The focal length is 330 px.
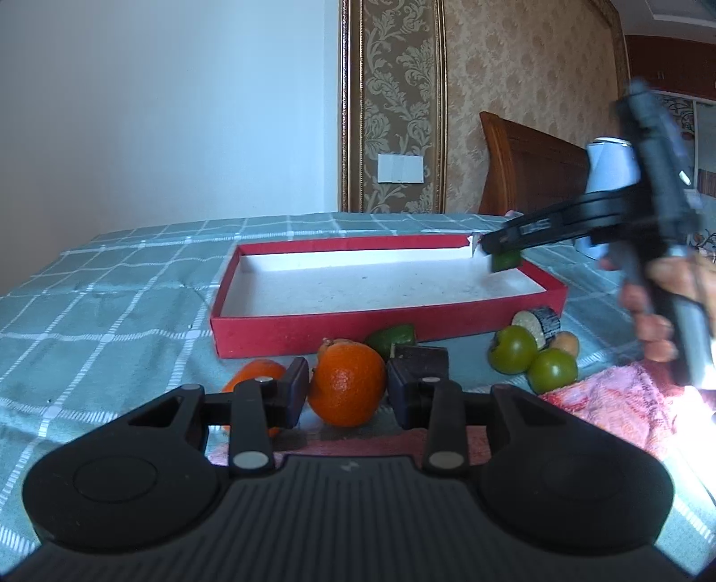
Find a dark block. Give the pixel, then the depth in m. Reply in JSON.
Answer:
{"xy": [423, 356], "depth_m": 0.185}

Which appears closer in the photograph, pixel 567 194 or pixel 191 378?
pixel 191 378

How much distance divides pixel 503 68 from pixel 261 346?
152.2 cm

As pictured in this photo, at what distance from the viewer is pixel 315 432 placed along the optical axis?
0.548 ft

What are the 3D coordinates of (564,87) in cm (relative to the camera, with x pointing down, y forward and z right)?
(-111.2, 136.2, 123.3)

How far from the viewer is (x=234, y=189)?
0.878 metres

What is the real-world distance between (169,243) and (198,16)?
27.73 inches

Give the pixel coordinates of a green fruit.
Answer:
[389, 336]

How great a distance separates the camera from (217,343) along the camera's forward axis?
21.9 centimetres

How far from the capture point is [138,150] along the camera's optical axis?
72.0 centimetres

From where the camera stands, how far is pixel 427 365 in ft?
0.590

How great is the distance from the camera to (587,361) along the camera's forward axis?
0.217 m

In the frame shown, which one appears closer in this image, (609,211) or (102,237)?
(609,211)

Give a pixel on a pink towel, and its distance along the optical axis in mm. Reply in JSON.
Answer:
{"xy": [618, 403], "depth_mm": 145}

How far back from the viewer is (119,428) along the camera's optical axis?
61 millimetres

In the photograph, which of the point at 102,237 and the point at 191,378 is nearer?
the point at 191,378

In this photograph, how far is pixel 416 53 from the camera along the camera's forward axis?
885 millimetres

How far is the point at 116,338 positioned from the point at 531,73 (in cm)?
180.9

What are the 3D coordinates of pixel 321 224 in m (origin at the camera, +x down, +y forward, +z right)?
(-0.111, 0.631, -0.053)

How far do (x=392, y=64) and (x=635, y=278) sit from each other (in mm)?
978
